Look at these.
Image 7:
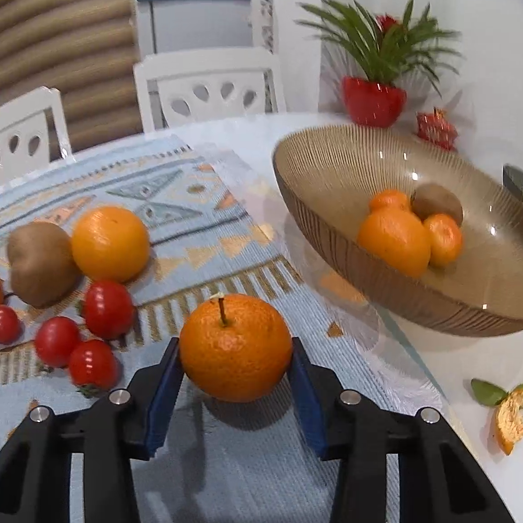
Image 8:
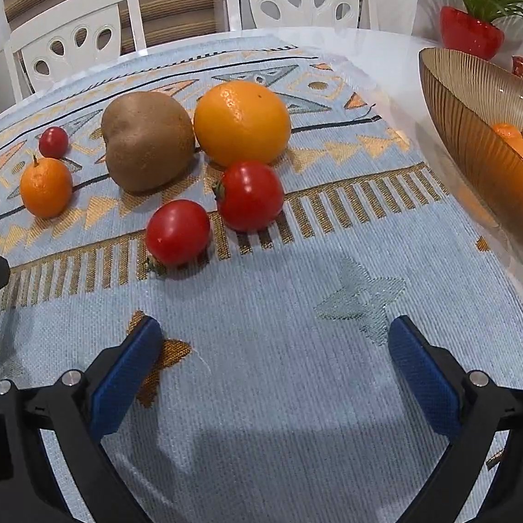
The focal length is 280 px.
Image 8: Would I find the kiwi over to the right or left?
Left.
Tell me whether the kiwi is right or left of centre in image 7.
Right.
